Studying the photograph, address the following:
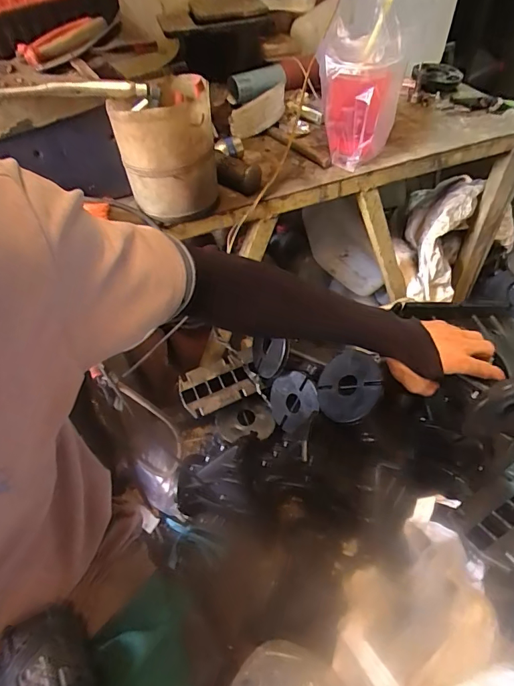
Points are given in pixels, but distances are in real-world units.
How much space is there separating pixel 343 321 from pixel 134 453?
0.55 meters

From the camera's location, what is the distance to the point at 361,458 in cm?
68.0

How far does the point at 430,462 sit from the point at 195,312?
0.43 meters

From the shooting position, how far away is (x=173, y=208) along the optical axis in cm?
59.5

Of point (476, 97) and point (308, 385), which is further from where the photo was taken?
point (476, 97)

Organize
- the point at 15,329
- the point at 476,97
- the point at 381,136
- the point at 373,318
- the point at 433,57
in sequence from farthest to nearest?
the point at 433,57 > the point at 476,97 > the point at 381,136 > the point at 373,318 > the point at 15,329

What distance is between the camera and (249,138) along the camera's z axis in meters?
0.81

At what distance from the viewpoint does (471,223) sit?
92.6 centimetres

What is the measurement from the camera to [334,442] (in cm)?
68.9

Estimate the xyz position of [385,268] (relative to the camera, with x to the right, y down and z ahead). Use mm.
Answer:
(266, -154, 891)

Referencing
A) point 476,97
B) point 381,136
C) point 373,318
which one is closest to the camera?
point 373,318

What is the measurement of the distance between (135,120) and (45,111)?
0.14 meters

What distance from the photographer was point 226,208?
65.6cm

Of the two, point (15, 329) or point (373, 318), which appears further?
point (373, 318)

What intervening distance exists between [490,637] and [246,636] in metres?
0.38

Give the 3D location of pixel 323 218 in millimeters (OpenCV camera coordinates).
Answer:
(145, -271, 933)

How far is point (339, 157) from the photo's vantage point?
735 millimetres

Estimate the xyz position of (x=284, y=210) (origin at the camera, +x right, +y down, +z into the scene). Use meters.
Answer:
(0.044, -0.213, 0.687)

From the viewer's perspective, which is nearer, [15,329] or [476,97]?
[15,329]

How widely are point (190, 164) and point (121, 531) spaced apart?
45.2 cm

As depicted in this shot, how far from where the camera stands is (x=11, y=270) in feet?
0.71

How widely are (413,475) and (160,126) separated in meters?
0.60

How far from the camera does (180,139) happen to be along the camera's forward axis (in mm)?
531
